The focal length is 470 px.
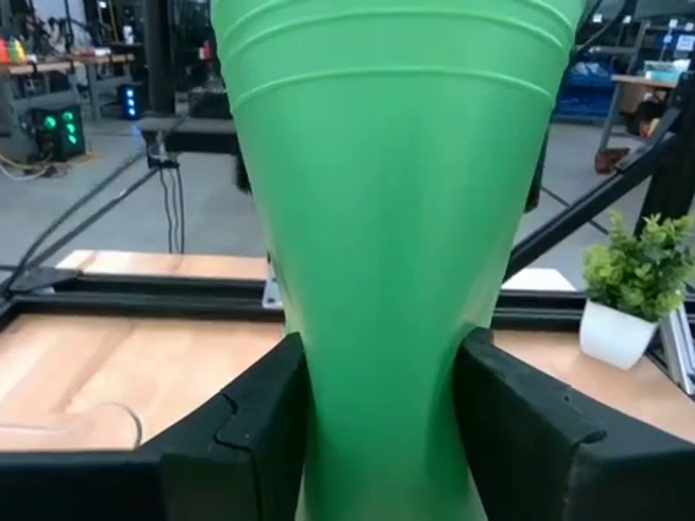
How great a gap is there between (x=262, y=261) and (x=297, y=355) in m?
0.60

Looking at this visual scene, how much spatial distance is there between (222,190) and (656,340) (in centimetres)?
348.2

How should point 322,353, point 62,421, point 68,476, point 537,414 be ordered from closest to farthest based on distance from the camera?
point 68,476 < point 537,414 < point 322,353 < point 62,421

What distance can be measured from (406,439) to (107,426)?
38.0cm

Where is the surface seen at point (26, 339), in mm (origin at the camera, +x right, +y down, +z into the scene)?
(-341, 84, 482)

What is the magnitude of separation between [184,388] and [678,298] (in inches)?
18.93

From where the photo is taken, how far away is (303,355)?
0.301 feet

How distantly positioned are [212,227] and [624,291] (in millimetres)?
2782

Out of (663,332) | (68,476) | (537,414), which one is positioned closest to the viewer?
(68,476)

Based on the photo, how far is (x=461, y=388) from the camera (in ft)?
0.30

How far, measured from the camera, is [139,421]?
39.2cm

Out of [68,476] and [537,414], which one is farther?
[537,414]

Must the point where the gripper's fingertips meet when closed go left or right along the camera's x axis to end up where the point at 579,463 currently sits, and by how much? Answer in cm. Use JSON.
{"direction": "right", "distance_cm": 2.2}

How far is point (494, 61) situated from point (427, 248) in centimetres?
3.2

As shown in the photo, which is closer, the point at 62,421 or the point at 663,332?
the point at 62,421

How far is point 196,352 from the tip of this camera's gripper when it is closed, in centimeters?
41.9

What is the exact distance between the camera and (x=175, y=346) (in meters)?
0.49

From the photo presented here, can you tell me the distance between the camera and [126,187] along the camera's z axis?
347.1cm

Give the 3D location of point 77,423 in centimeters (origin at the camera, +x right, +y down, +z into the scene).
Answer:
(-22.9, 13.8, 38.5)

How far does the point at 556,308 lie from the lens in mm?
597

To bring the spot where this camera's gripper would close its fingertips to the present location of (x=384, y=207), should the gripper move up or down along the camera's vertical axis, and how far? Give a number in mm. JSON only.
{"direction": "up", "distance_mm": 29}

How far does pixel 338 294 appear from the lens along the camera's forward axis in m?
0.08

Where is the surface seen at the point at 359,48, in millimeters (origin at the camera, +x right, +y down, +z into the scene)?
(2, -33, 74)

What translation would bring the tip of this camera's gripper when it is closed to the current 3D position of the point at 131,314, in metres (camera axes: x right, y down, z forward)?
(-0.258, 0.043, 0.424)

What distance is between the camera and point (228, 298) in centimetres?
57.0

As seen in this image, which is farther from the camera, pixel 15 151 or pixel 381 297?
pixel 15 151

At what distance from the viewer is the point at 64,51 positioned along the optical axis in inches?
179.58
